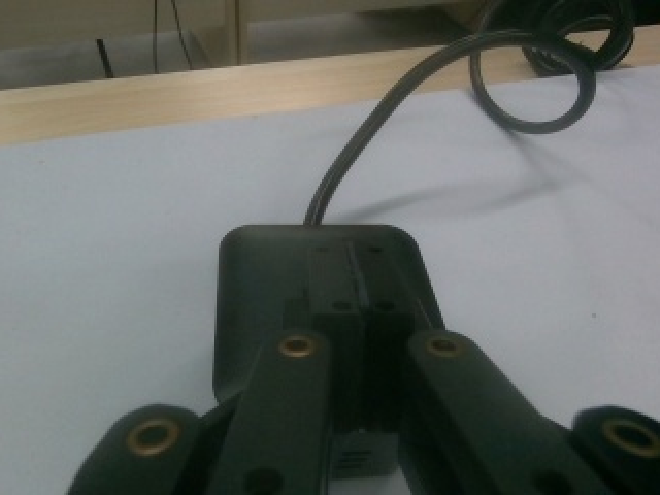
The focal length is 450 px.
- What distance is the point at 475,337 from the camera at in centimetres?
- ~18.7 cm.
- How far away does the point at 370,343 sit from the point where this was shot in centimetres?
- ~8.1 cm.
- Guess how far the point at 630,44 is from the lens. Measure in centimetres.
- ~35.3 cm.
